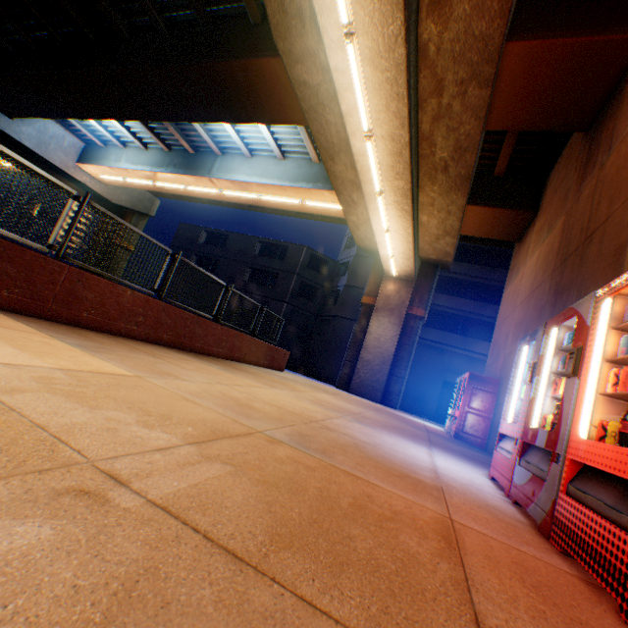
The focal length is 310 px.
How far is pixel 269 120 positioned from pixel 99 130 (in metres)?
13.7

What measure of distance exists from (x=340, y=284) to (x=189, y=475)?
2862 centimetres

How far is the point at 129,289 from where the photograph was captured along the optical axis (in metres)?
6.14

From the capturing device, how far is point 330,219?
1888cm

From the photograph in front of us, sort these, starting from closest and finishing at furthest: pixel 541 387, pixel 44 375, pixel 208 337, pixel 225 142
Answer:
pixel 44 375, pixel 541 387, pixel 208 337, pixel 225 142

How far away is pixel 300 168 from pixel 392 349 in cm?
922

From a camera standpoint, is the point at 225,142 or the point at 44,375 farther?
the point at 225,142

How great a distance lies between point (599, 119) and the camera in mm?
6621

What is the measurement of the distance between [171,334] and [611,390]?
753 centimetres

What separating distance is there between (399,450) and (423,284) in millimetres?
12720

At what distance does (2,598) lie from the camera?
654mm

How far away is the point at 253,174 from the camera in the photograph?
14.5 m

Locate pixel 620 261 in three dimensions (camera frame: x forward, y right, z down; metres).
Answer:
(4.19, 4.09, -0.70)

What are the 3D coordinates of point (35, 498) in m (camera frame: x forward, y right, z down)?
(0.97, -0.86, 0.57)

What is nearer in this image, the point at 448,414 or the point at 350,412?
the point at 350,412

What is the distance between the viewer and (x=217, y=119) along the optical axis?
11.0m

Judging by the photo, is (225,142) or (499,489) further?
(225,142)

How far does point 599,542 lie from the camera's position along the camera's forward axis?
5.88 ft

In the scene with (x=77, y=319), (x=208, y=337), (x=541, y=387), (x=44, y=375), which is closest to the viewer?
(x=44, y=375)

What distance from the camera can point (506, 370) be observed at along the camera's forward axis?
340 inches

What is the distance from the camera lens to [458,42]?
554 cm

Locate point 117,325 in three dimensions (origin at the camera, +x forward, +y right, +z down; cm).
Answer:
(611, -383, 22)

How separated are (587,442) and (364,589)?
2.05m
